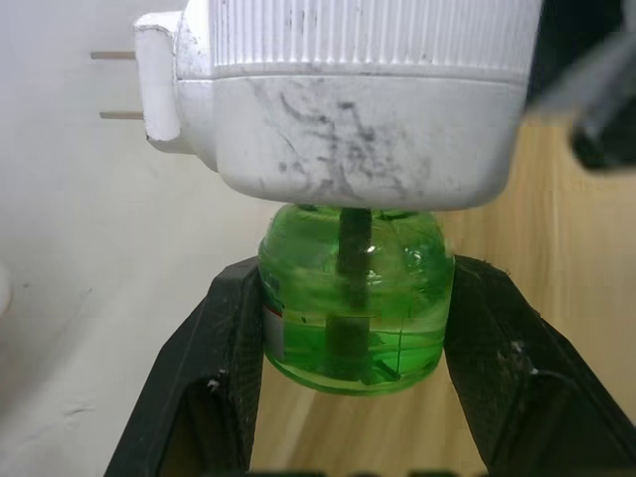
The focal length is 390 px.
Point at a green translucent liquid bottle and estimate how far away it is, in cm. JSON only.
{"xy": [359, 280], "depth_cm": 7.1}
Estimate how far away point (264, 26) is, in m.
0.053
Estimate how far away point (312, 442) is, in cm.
23.3
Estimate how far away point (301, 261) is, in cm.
7.3
